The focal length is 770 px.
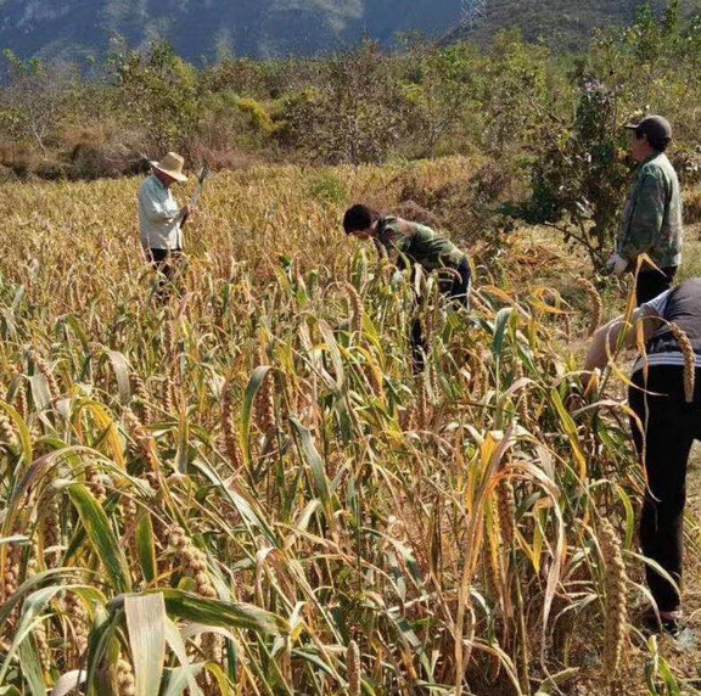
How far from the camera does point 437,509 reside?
1639mm

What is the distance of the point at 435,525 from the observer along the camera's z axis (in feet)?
5.66

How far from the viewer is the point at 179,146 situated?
884 inches

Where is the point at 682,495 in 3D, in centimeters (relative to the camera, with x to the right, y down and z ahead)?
(94, 42, 214)

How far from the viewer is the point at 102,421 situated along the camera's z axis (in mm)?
1062

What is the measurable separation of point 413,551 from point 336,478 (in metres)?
0.44

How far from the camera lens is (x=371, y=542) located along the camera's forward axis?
181cm

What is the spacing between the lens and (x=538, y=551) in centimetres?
143

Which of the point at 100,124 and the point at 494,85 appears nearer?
the point at 494,85

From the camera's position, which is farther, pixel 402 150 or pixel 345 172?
pixel 402 150

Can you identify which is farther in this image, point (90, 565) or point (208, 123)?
point (208, 123)

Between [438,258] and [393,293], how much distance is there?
98cm

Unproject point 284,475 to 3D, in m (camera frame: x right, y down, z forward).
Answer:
(-0.15, 0.29, 1.79)

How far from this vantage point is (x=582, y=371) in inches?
73.6

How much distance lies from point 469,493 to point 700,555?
1.20m

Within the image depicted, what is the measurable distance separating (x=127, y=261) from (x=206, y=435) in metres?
4.69

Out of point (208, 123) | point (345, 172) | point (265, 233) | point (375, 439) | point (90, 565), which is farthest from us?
point (208, 123)

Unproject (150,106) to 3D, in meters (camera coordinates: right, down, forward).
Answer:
(-5.54, -6.71, 21.90)

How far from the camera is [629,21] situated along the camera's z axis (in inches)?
2241

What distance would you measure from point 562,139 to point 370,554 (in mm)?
5592

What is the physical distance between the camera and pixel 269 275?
5.80 metres

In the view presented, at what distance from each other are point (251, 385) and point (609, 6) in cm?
6841

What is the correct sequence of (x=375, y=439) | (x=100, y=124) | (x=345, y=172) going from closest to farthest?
1. (x=375, y=439)
2. (x=345, y=172)
3. (x=100, y=124)
